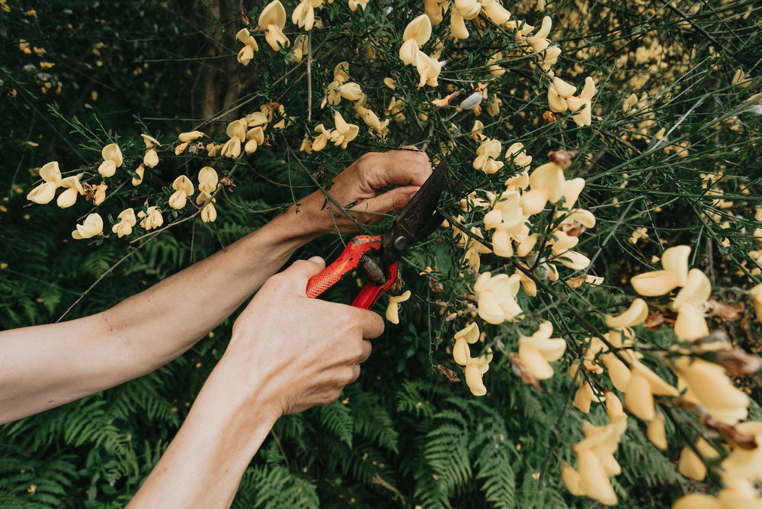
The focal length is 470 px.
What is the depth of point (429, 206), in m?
0.40
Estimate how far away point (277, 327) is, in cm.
39.3
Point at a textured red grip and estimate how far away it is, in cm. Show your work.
Location: (342, 264)
Edges: (307, 294), (379, 235)
Apparent size = √((379 - 307)² + (294 - 235)²) = 93 px
Actual size ≈ 8.6 cm
Distance from the camera = focal length · actual size / apparent size = 470 · 8.6 / 93 = 43.5 cm
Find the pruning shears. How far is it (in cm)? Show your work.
Location: (385, 245)
Edges: (310, 297), (446, 172)
Apparent size = √((446 - 310)² + (297 - 172)²) = 185 px
Actual size ≈ 16.9 cm
Distance from the camera = focal length · actual size / apparent size = 470 · 16.9 / 185 = 42.9 cm
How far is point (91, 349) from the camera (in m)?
0.49
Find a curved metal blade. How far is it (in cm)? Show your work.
Location: (415, 217)
Edges: (384, 265), (446, 164)
Apparent size = √((446 - 384)² + (265 - 164)²) = 119 px
Actual size ≈ 10.4 cm
Distance from the camera = focal length · actual size / apparent size = 470 · 10.4 / 119 = 41.1 cm
